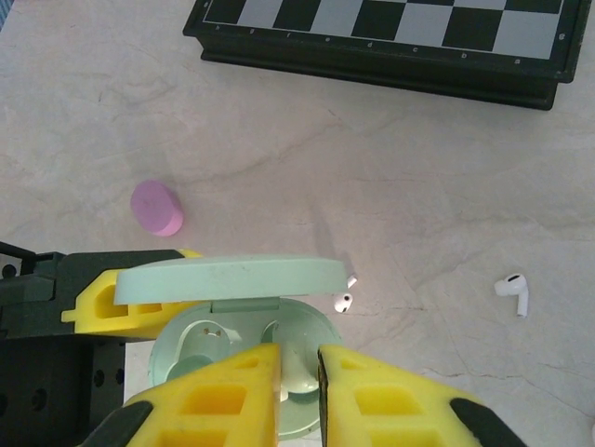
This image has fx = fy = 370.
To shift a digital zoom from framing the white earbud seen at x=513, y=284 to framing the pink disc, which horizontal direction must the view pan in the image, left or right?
Left.
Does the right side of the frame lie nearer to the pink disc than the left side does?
No.
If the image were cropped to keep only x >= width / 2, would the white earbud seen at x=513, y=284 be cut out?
No.
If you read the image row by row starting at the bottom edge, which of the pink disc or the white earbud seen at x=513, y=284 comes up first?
The white earbud.
